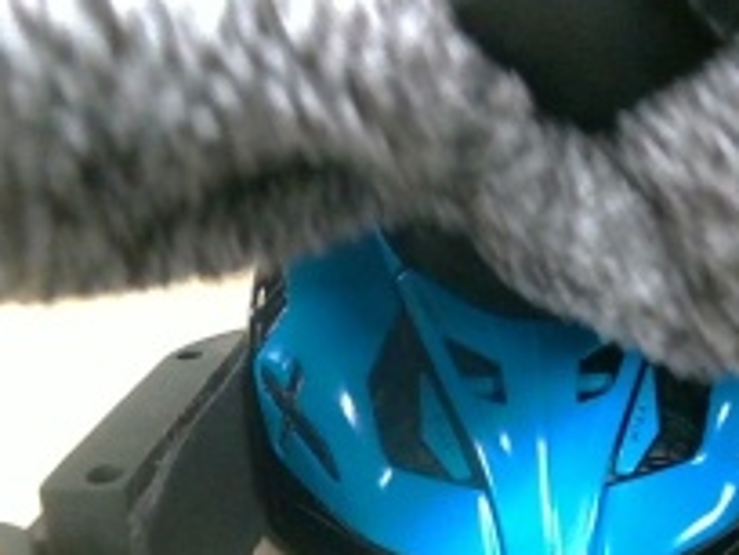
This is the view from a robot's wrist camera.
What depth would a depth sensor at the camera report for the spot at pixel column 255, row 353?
0.084m
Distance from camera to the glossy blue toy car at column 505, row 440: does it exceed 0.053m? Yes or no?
Yes
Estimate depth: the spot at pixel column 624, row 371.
0.076m
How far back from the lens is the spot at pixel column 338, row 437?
0.078m
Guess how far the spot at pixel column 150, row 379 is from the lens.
0.082m
